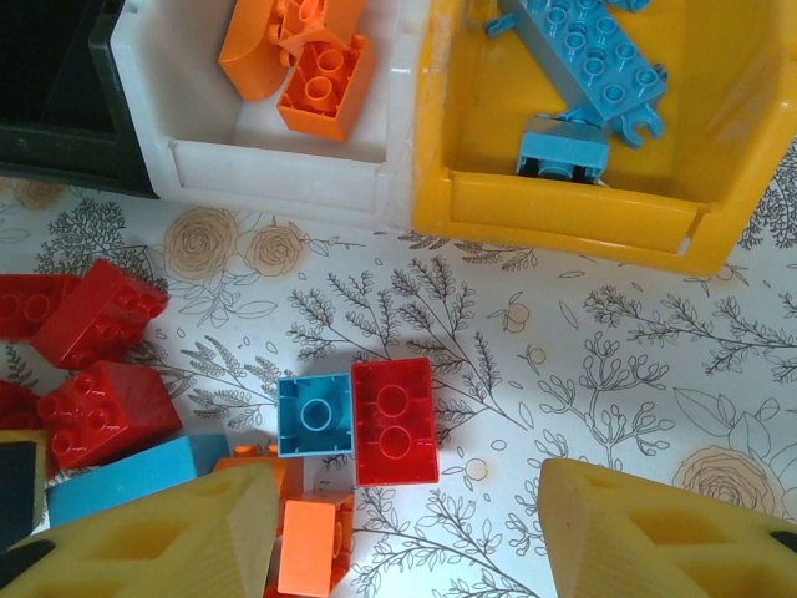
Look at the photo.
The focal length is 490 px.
> Tell me if the small blue lego at [314, 415] is wider than 20 millimetres.
Yes
> Estimate depth: the red lego at [395, 420]. Answer in millimetres. Roughly is fine. Number only.
191
